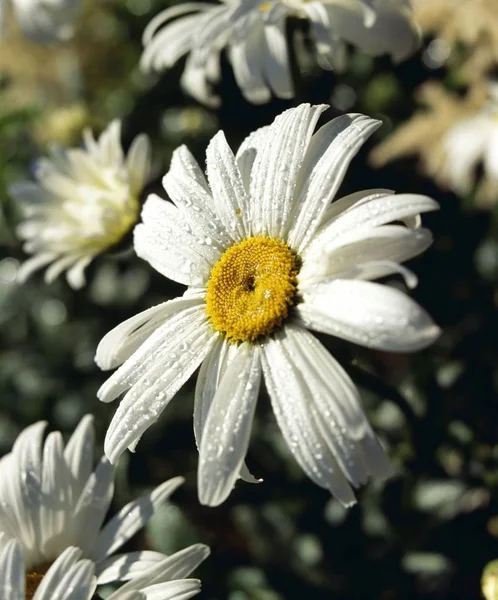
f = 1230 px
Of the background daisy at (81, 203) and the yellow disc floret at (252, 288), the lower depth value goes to the yellow disc floret.
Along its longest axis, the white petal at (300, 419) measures 30 mm.
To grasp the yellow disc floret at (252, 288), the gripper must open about 20 mm.
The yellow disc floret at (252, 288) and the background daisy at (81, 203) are 102 mm apart.
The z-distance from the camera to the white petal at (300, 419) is 202 mm.
